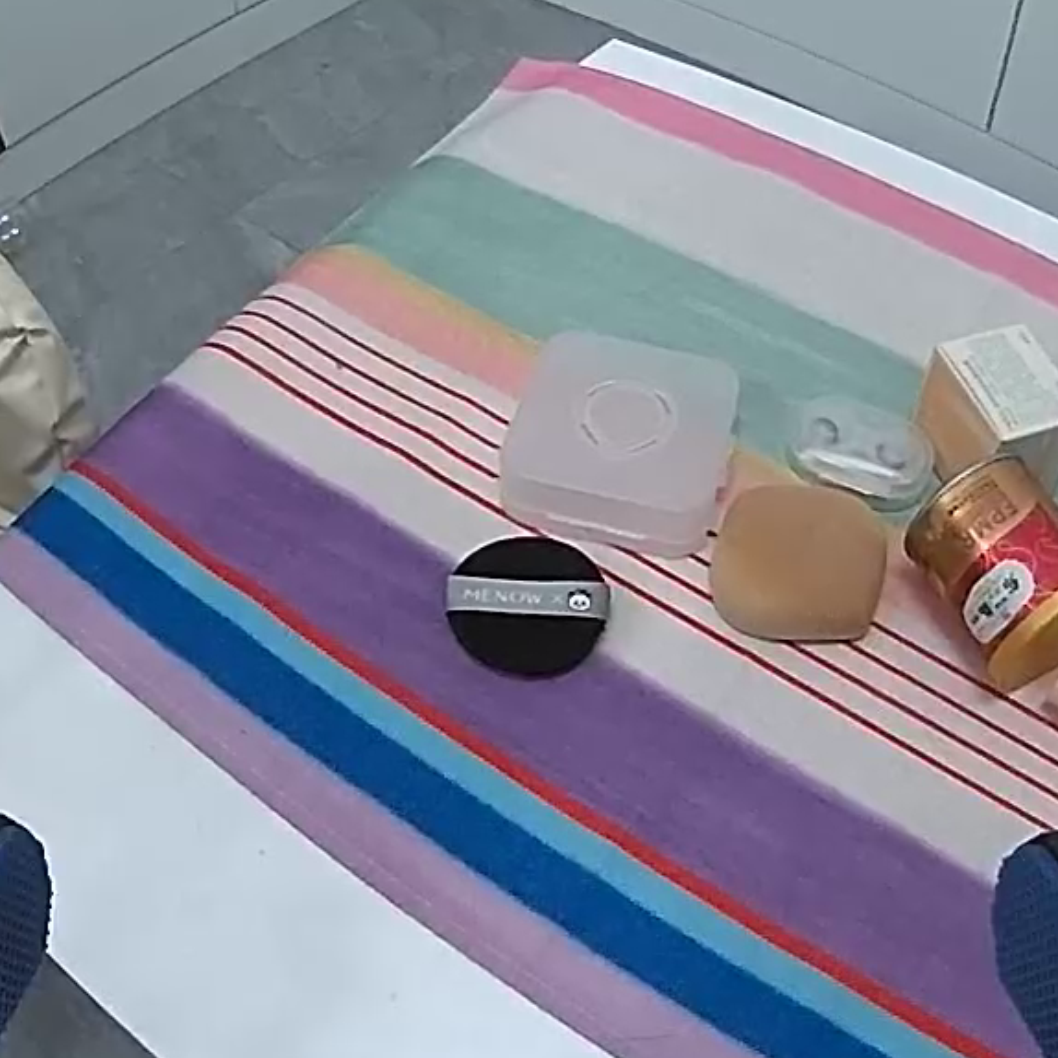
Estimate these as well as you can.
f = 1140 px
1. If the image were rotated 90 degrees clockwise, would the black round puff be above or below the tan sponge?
above
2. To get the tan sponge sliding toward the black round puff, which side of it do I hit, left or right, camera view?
right
